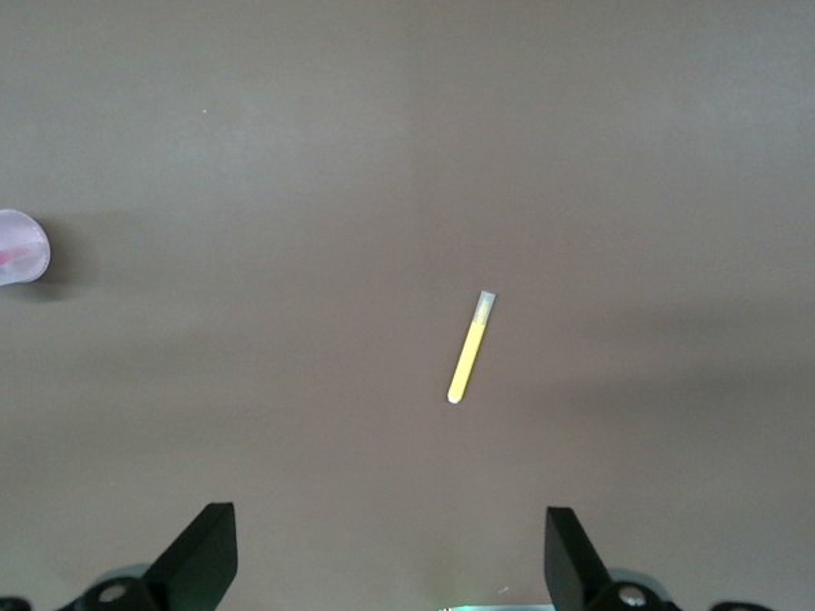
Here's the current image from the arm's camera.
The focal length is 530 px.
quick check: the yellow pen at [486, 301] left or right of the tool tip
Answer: Right
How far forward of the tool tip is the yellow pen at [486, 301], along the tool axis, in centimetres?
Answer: 42.0 cm
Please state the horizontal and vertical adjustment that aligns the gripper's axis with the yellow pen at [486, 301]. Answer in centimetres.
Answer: 7.6 cm to the right / 4.0 cm up
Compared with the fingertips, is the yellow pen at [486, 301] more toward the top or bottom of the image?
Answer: Top
